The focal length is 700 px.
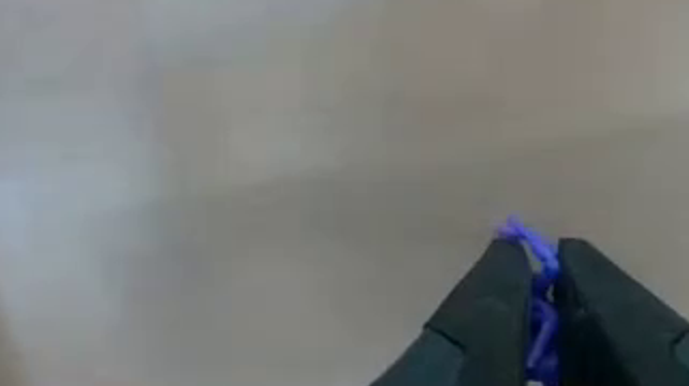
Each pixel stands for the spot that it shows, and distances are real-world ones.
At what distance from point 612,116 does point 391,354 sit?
0.178 feet

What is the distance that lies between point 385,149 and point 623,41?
0.041 m

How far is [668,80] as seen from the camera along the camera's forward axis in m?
0.100

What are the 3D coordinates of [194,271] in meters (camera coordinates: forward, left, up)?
(0.121, 0.024, -0.013)

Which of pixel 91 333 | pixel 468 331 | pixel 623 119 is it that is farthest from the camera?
pixel 91 333

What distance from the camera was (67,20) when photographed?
0.372 ft

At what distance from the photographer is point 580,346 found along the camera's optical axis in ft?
0.246

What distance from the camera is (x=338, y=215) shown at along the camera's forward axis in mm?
115

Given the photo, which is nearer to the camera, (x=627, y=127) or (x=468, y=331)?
(x=468, y=331)

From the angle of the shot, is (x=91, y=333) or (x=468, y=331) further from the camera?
(x=91, y=333)

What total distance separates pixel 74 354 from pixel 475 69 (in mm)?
83

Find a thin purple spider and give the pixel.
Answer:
[535,327]

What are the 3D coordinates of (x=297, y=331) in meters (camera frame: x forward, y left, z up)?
(0.121, 0.007, -0.023)

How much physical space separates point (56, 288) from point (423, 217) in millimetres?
62

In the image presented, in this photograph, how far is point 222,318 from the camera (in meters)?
0.123

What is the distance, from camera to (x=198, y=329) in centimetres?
12.4

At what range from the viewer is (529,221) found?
110mm

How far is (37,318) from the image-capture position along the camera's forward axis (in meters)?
0.128
